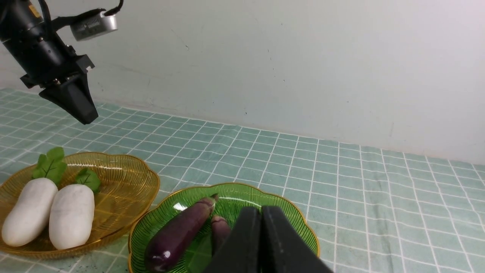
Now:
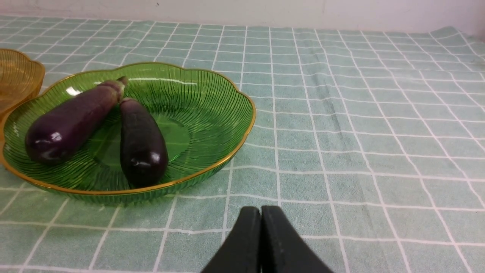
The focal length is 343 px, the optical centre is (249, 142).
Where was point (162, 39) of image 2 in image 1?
[246, 147]
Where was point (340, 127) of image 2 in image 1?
[394, 271]
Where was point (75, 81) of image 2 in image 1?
[181, 196]
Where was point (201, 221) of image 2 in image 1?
out of view
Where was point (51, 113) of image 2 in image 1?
[165, 232]
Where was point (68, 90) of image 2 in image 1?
[175, 204]
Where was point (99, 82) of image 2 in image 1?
[198, 197]
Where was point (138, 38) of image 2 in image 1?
[227, 145]
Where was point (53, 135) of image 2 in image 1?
[165, 253]
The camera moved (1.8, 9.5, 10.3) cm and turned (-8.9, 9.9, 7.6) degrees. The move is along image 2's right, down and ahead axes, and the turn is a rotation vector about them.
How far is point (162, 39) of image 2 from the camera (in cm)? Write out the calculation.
In image 1: (246, 147)
Lens distortion: small
Without the rotation = (246, 147) rotated by (8.9, -9.9, -7.6) degrees = (183, 97)
Shift in y = 97 − 39 = 58 px
Pixels from centre = 97 − 142 = -45 px
Depth = (focal length × move down − pixels from centre × move ahead) ÷ shift = (343 × 9.5 − (-45) × 10.3) ÷ 58 = (3258.5 − (-463.5)) ÷ 58 = 3722 ÷ 58 = 64.2 cm
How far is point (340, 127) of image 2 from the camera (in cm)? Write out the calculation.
In image 1: (394, 271)
Lens distortion: small
Without the rotation = (394, 271) rotated by (8.9, -9.9, -7.6) degrees = (335, 193)
Shift in y = 193 − 127 = 66 px
Pixels from centre = 193 − 142 = 51 px
Depth = (focal length × move down − pixels from centre × move ahead) ÷ shift = (343 × 9.5 − 51 × 10.3) ÷ 66 = (3258.5 − 525.3) ÷ 66 = 2733.2 ÷ 66 = 41.4 cm
